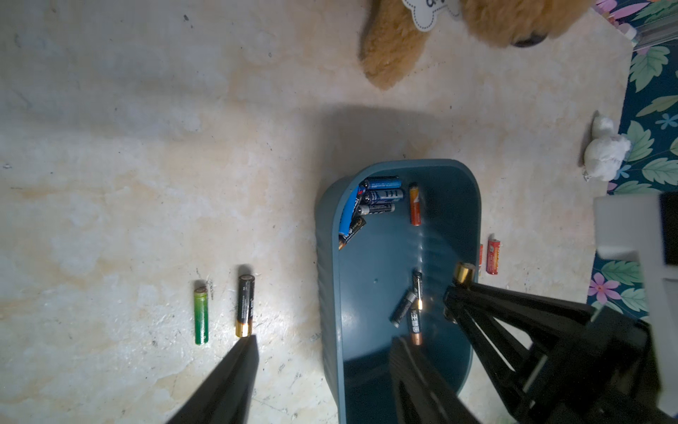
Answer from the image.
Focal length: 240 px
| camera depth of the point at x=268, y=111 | 8.0in. |
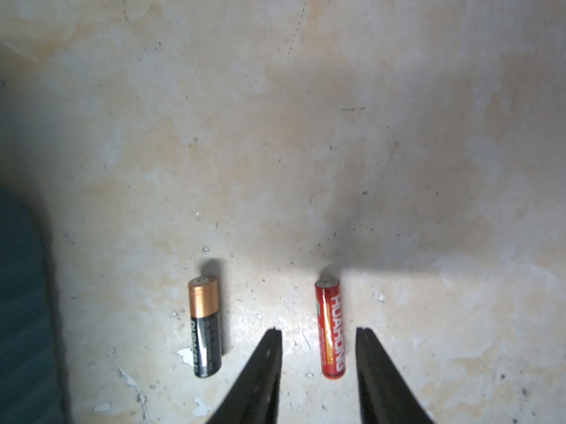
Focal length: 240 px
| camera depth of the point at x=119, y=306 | 5.8in. |
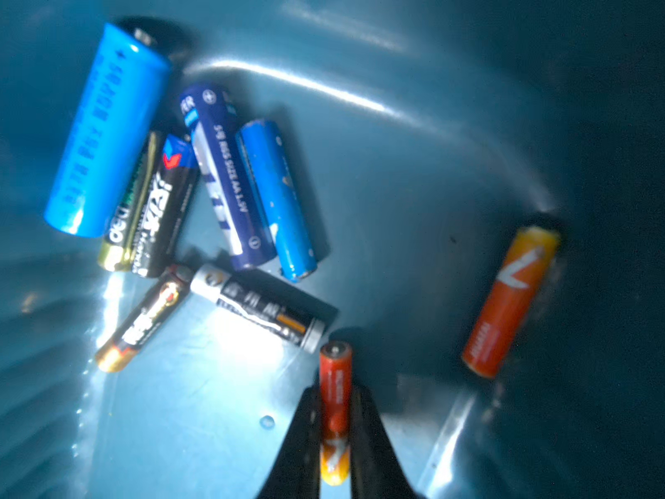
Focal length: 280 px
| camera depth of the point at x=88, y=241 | 3.2in. |
